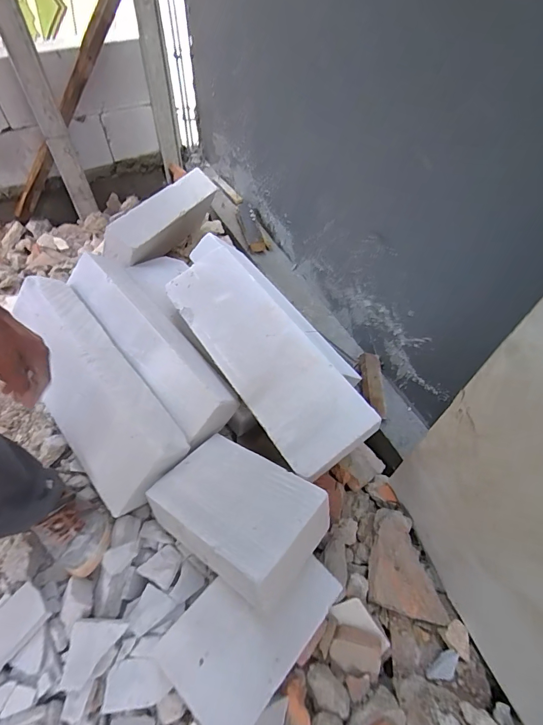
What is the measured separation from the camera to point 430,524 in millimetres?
825

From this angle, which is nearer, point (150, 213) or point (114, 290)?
point (114, 290)

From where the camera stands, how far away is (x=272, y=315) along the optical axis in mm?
884

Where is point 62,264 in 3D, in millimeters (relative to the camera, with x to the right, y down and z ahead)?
(-761, -356, 1352)

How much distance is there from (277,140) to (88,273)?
70.5cm

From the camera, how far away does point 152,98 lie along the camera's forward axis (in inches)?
58.59

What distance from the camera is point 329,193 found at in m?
1.033

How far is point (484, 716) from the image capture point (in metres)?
0.701

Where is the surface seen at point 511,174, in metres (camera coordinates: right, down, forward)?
(0.349, -0.273, 0.540)

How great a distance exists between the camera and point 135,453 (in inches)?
30.05

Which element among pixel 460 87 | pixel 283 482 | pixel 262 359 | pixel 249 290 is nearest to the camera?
pixel 460 87

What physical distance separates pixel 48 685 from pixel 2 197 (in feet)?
5.262

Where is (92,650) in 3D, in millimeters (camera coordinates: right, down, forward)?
(-322, 518, 669)

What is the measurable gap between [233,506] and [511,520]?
1.527ft

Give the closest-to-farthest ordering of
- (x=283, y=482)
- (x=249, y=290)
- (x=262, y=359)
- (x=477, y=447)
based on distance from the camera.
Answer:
(x=477, y=447), (x=283, y=482), (x=262, y=359), (x=249, y=290)

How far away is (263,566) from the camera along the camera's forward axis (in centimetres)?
57.6

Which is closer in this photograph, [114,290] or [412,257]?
[412,257]

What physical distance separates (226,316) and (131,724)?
2.634 ft

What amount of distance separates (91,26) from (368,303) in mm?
1238

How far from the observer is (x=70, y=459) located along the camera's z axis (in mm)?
915

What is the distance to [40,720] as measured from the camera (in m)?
0.641

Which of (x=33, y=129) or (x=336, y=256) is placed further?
(x=33, y=129)
